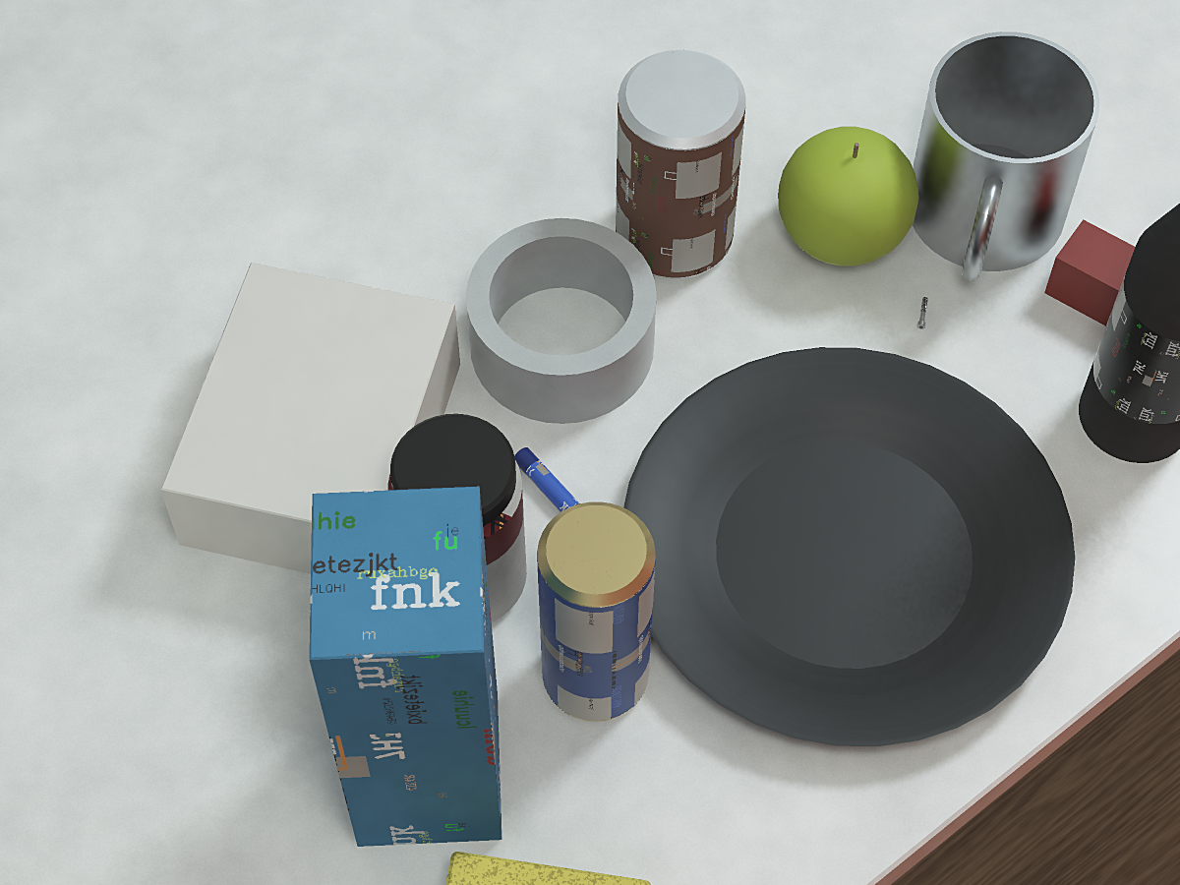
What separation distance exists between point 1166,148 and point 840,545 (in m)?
0.33

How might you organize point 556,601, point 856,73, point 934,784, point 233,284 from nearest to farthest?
point 556,601 < point 934,784 < point 233,284 < point 856,73

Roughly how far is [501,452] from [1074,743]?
105.2 centimetres

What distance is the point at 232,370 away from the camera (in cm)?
111.0

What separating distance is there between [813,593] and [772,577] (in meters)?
0.02

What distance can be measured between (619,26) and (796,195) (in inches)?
7.83

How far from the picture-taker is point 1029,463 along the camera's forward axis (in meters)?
1.13

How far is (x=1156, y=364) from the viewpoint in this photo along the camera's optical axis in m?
1.07

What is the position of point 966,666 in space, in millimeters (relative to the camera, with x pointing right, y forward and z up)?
(186, 1078, -110)

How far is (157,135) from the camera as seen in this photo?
126.3cm

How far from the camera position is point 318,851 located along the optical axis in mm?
1041

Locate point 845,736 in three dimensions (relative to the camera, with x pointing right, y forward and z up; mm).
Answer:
(123, 1050, -141)

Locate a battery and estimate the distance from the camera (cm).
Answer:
(545,480), 113.3 cm

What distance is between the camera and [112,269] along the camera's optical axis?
3.984 ft

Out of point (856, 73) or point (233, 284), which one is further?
point (856, 73)

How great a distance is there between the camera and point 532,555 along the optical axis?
1.12m

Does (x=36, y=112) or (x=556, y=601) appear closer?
(x=556, y=601)

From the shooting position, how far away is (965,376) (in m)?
1.18

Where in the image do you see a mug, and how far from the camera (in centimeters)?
(1004, 118), 123.3 centimeters
